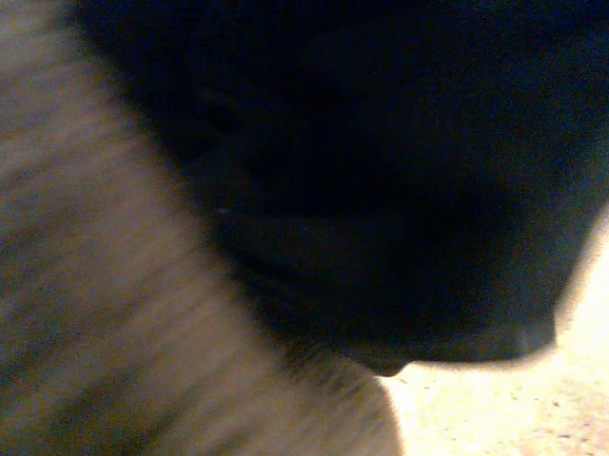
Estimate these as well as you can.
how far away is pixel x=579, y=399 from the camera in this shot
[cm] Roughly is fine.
Approximately 46 cm.
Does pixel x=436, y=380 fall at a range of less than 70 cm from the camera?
Yep.
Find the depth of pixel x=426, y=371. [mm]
Approximately 486 mm.
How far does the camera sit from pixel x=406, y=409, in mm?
Approximately 484 mm.
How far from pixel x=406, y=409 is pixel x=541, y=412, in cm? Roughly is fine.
Approximately 17 cm.
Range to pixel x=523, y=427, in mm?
Approximately 467 mm.
